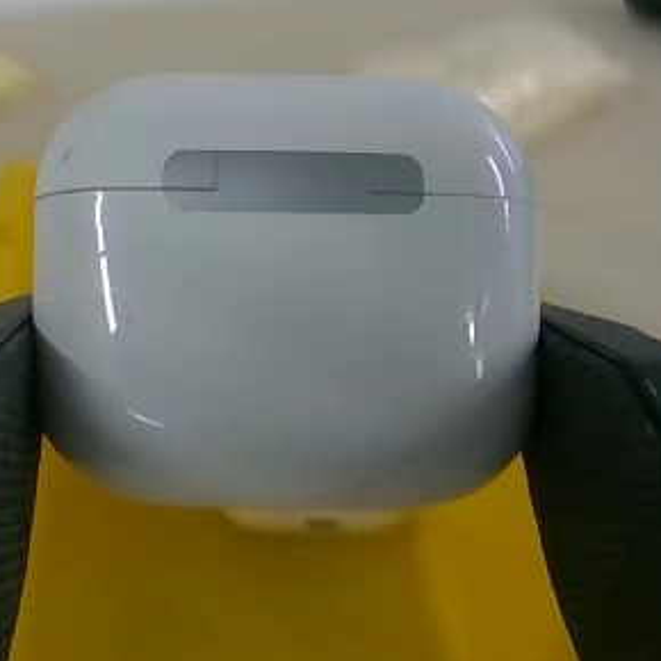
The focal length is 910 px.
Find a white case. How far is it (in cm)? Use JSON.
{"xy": [288, 290], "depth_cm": 8.6}
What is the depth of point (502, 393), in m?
0.086
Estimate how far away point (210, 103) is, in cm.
8.8
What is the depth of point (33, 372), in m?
0.091
